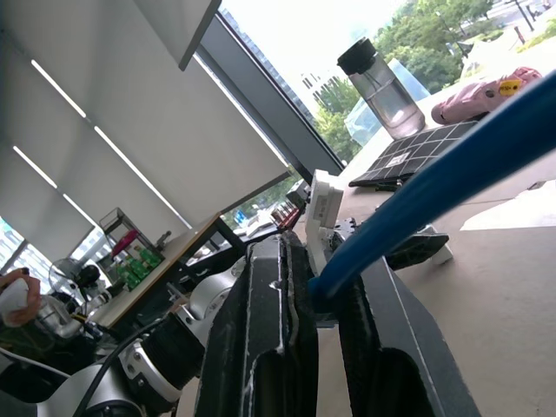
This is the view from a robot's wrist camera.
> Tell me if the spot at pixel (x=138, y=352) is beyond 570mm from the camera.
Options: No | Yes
No
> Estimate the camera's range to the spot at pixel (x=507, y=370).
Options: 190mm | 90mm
190mm
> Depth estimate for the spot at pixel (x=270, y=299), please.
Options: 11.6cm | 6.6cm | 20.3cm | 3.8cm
6.6cm
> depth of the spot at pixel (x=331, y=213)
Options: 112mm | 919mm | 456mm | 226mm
112mm
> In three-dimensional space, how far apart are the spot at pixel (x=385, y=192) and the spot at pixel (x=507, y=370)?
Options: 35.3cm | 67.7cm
35.3cm
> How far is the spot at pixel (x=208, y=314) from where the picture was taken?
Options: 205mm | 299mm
299mm
